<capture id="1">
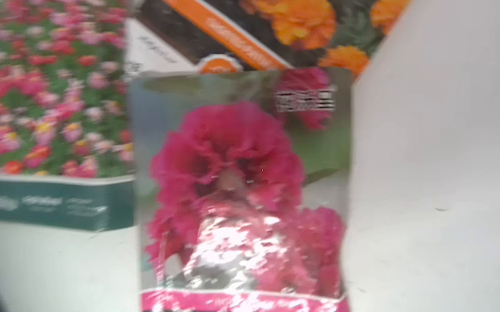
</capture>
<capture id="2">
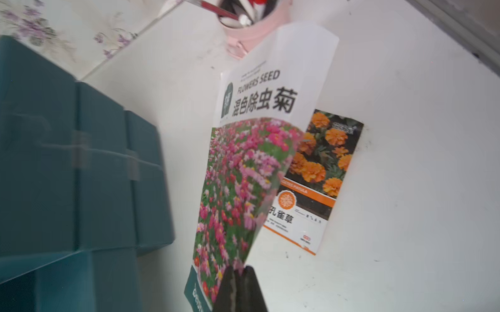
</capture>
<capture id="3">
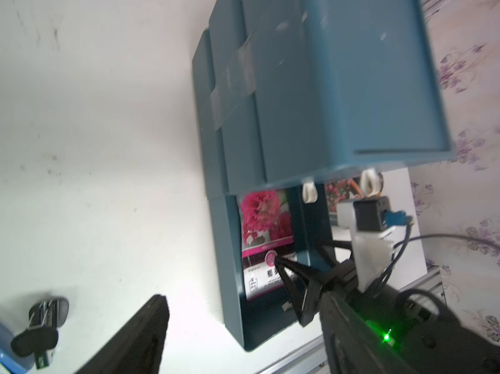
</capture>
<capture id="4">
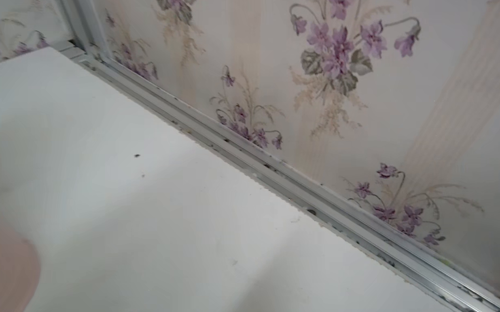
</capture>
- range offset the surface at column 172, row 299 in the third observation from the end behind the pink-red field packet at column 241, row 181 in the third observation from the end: 19.0 centimetres
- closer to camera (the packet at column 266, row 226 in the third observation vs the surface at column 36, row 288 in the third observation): the surface at column 36, row 288 in the third observation
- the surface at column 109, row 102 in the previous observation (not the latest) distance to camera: 26.5 centimetres
